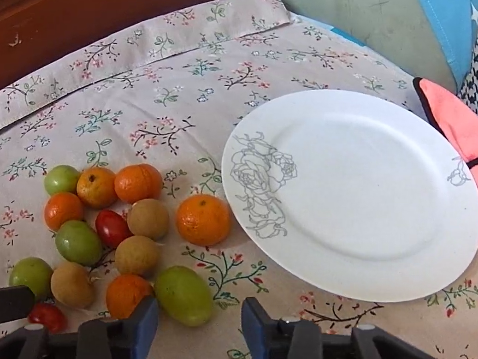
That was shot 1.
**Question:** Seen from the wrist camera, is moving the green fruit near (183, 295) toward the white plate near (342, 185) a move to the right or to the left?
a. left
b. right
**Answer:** b

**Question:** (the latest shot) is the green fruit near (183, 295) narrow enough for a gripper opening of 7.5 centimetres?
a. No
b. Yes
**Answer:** b

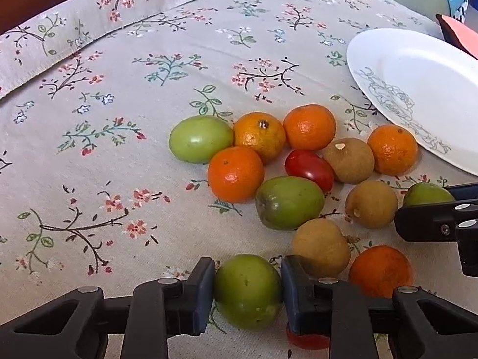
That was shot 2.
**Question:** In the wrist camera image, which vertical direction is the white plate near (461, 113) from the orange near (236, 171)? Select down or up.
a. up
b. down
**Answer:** a

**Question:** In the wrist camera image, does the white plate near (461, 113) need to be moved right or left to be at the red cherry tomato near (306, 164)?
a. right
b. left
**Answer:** b

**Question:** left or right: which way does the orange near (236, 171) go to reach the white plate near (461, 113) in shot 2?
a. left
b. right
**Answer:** b

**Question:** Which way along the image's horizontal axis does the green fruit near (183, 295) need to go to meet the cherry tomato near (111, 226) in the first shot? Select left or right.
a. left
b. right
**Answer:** a

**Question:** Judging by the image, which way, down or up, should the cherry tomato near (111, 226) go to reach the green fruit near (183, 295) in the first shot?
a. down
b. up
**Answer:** a

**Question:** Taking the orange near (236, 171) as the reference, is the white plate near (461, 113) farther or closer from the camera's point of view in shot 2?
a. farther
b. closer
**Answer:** a

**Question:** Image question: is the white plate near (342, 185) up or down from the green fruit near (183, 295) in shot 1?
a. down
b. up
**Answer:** b

